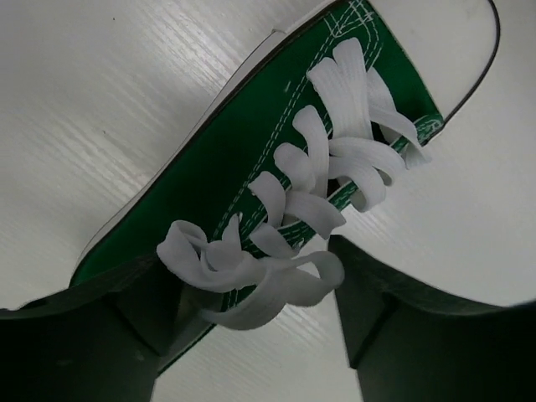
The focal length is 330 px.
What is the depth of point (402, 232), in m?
0.21
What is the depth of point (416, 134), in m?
0.13
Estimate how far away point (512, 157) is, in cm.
20.9
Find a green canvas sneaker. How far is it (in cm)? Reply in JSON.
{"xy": [328, 113], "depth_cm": 12.4}
